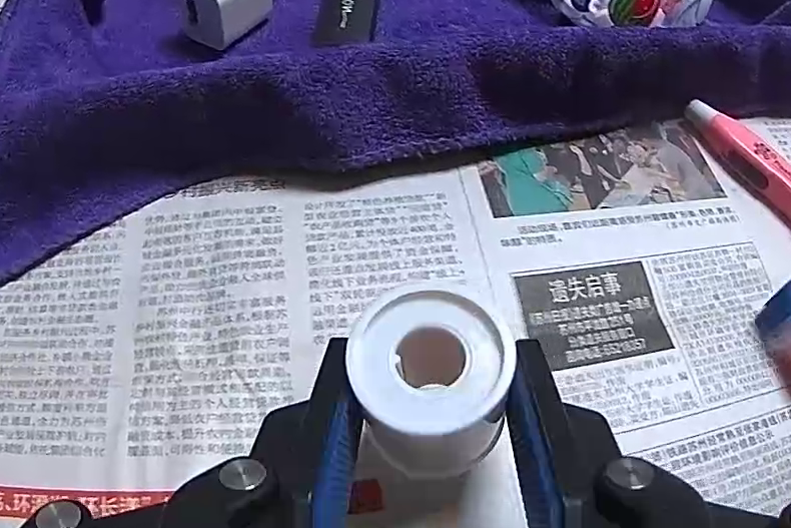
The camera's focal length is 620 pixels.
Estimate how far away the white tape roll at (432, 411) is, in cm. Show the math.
True size ≈ 2.6 cm
Edges: (349, 383), (510, 383)
Size in pixels = 510 − 349 = 161 px
Depth = focal length × true size ÷ size in pixels = 620 × 2.6 ÷ 161 = 10.0 cm
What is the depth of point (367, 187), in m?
0.188
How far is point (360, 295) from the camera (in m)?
0.163
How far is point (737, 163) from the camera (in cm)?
20.7
